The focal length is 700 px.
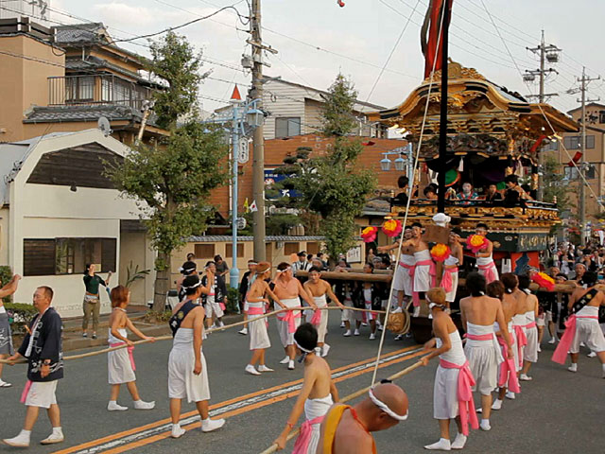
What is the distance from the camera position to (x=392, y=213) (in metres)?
15.1

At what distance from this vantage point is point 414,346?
44.7 ft

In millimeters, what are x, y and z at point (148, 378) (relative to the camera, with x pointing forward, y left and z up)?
(10975, 2407, -2377)

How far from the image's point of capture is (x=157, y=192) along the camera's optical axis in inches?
687

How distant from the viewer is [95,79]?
25.3 meters

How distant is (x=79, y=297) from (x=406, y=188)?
8.96m

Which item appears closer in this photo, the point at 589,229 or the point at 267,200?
the point at 267,200

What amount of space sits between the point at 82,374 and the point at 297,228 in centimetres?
2020

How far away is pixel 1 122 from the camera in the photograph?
24061 millimetres

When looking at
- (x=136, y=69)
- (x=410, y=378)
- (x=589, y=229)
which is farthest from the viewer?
(x=589, y=229)

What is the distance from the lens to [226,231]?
2647 centimetres

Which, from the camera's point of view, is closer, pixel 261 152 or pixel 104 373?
pixel 104 373

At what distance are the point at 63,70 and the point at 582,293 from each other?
2017 centimetres

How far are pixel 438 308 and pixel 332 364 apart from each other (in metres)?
4.52

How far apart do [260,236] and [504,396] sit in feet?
34.1

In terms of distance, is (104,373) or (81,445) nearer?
(81,445)

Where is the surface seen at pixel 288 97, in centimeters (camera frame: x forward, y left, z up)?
(4168, 81, 766)

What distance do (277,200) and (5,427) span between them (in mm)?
24990

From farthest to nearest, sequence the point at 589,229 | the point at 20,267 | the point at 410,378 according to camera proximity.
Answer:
the point at 589,229
the point at 20,267
the point at 410,378

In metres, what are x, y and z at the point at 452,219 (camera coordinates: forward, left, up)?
(13.80, -2.94, 0.14)

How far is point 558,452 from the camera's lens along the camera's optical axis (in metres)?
7.58

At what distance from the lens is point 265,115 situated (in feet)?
64.4

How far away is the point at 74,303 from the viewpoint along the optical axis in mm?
18031
